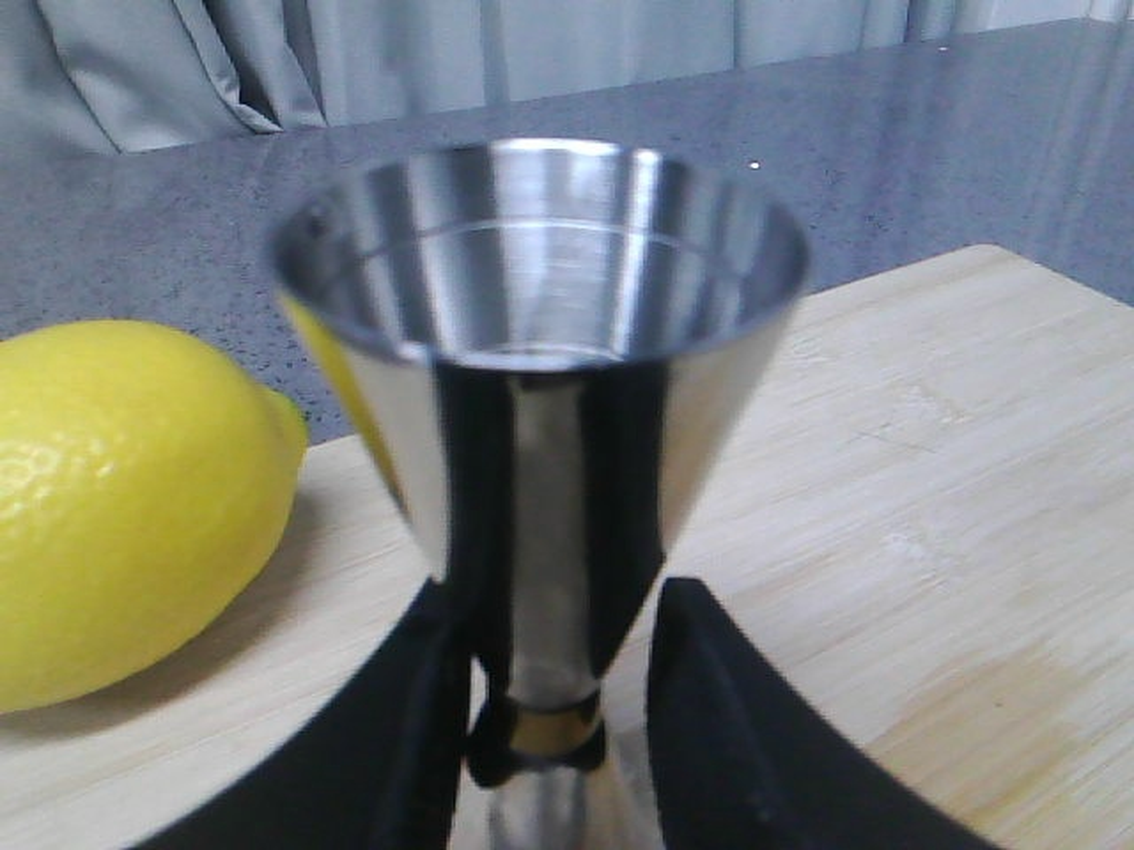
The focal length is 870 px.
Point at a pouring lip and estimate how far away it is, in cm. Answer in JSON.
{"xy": [372, 340], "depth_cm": 6.2}
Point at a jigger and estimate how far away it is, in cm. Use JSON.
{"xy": [541, 319], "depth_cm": 10.6}
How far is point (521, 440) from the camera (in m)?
0.064
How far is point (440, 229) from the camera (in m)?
0.100
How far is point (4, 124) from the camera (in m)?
0.446
